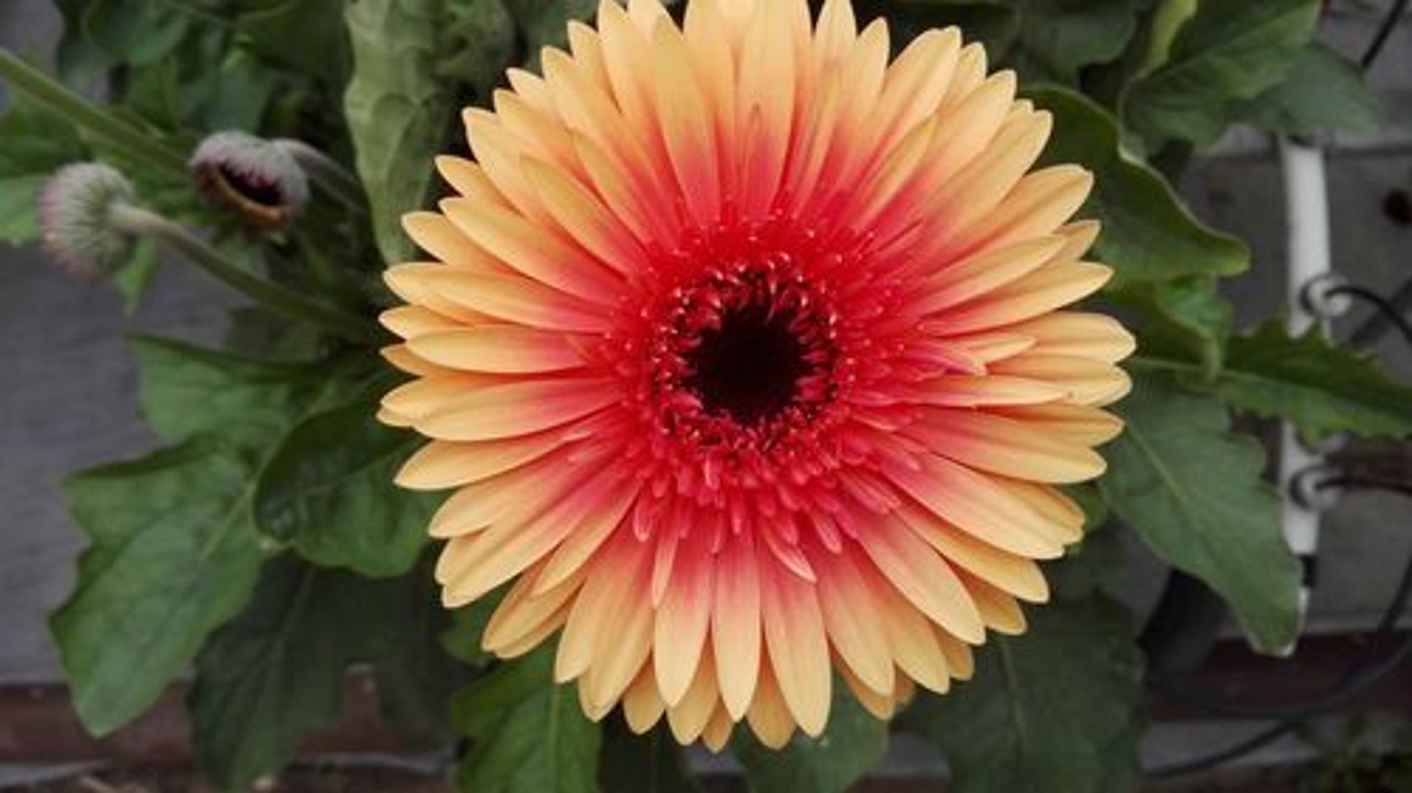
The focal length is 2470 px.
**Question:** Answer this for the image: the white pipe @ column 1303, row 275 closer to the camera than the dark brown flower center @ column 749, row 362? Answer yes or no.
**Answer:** No.

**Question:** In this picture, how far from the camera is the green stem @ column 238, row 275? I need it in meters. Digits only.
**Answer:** 0.392

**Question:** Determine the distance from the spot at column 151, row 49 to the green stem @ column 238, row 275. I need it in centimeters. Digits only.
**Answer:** 8.6

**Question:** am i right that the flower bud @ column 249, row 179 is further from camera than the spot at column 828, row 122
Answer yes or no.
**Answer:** Yes.

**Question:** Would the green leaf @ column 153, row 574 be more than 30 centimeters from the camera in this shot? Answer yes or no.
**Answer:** Yes.

